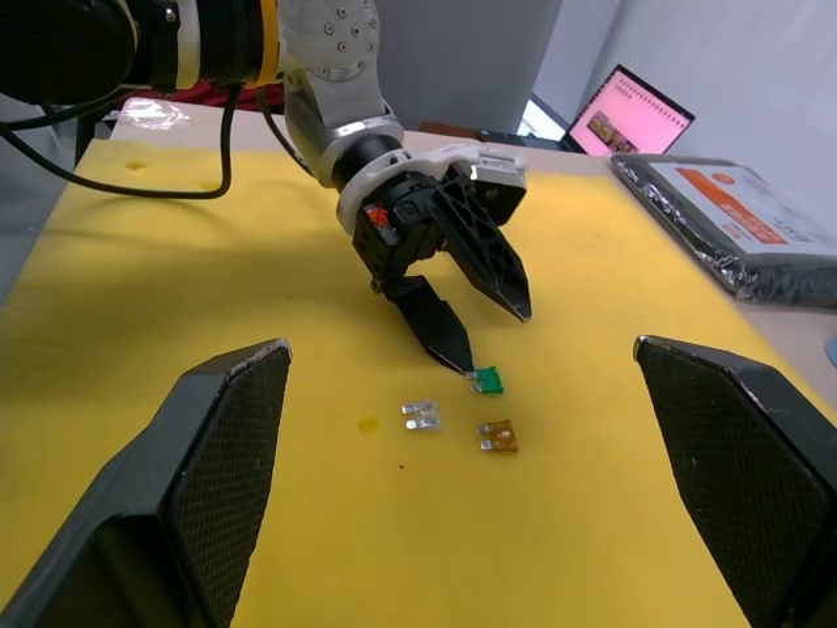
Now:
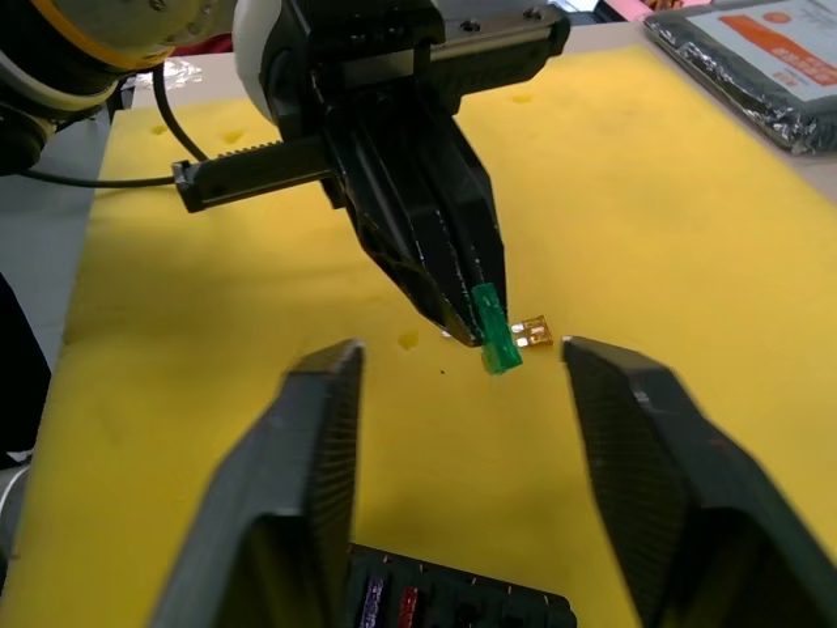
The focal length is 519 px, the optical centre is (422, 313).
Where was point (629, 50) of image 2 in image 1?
[598, 180]
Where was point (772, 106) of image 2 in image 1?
[720, 253]
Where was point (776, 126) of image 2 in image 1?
[723, 271]
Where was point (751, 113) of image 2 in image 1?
[702, 255]
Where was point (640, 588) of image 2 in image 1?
on the gripper
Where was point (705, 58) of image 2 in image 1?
[664, 200]
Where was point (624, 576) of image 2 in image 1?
on the gripper
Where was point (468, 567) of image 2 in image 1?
out of view
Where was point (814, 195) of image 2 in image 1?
[758, 339]
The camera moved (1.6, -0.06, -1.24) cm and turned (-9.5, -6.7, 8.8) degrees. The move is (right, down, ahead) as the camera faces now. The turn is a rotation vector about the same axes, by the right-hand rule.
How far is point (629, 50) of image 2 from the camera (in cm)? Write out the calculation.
In image 1: (598, 180)
Lens distortion: small
Without the rotation = (598, 180) rotated by (9.5, 6.7, -8.8) degrees = (650, 40)
Parallax in x = 650 - 629 = 21 px
Pixels from centre = 650 - 422 = 228 px
Depth = (focal length * move right - pixels from centre * move ahead) / parallax = (519 * 1.6 - 228 * (-1.24)) / 21 = (830.4 - (-282.72)) / 21 = 1113.12 / 21 = 53.0 cm
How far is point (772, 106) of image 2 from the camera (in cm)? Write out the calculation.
In image 1: (720, 253)
Lens distortion: small
Without the rotation = (720, 253) rotated by (9.5, 6.7, -8.8) degrees = (801, 98)
Parallax in x = 801 - 772 = 29 px
Pixels from centre = 801 - 422 = 379 px
Depth = (focal length * move right - pixels from centre * move ahead) / parallax = (519 * 1.6 - 379 * (-1.24)) / 29 = (830.4 - (-469.96)) / 29 = 1300.36 / 29 = 44.8 cm
